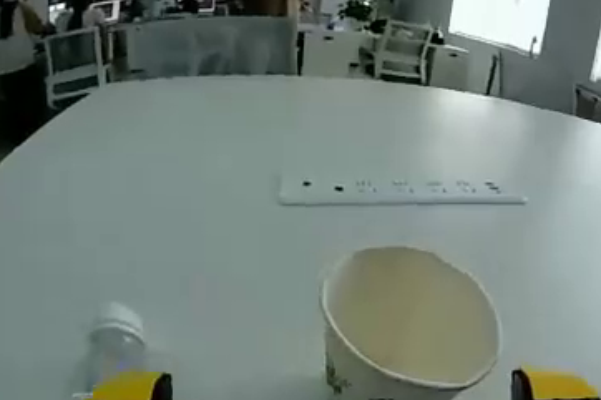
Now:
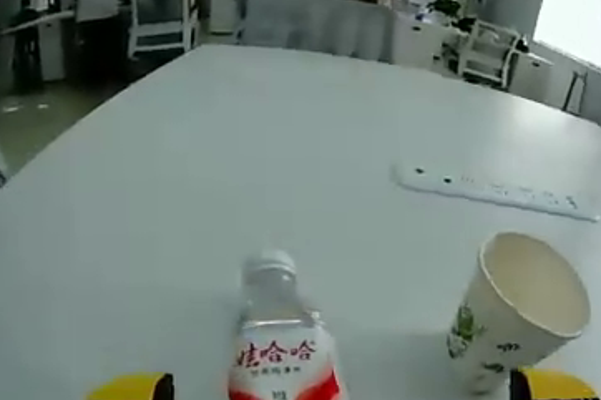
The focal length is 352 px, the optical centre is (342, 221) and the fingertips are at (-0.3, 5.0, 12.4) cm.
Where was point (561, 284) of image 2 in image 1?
[454, 302]
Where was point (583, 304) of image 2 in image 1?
[488, 324]
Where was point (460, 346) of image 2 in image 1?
[334, 397]
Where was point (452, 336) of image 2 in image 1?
[327, 383]
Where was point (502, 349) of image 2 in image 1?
out of view
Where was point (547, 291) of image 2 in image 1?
[437, 313]
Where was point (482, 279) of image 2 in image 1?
[330, 326]
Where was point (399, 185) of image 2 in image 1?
[281, 203]
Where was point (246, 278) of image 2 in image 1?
[93, 337]
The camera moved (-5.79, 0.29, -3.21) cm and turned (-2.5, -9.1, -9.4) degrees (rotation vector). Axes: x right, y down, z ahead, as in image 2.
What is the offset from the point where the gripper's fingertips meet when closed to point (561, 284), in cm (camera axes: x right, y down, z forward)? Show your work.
Same point in image 1: (454, 302)
Lens distortion: too large to triangulate
Estimated depth: about 16.8 cm
Right of the camera: about 12.4 cm
Down from the camera: about 3.5 cm
From the fingertips = (right, down, depth) - fingertips = (12.4, 3.5, 16.8) - (-0.3, 5.0, 12.4) = (12.7, -1.5, 4.4) cm
Between the fingers? no
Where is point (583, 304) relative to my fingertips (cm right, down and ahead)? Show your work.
Same point in image 1: (488, 324)
Lens distortion: too large to triangulate
Estimated depth: about 15.0 cm
Right of the camera: about 12.7 cm
Down from the camera: about 4.4 cm
From the fingertips = (right, down, depth) - fingertips = (12.7, 4.4, 15.0) - (-0.3, 5.0, 12.4) = (13.0, -0.6, 2.6) cm
Between the fingers? no
